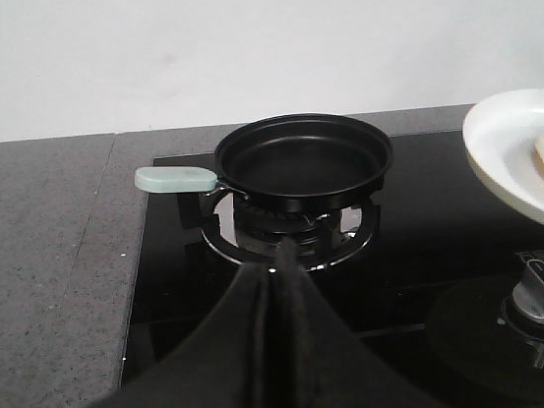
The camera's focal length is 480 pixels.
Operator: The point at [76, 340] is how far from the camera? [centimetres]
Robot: About 38 cm.
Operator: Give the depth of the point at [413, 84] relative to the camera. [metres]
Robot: About 0.73 m from the camera.
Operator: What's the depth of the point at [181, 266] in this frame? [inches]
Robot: 18 in.
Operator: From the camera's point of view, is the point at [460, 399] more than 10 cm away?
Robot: Yes.
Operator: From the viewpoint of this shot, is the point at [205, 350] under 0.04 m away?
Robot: No.
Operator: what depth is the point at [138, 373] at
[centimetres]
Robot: Around 35 cm.
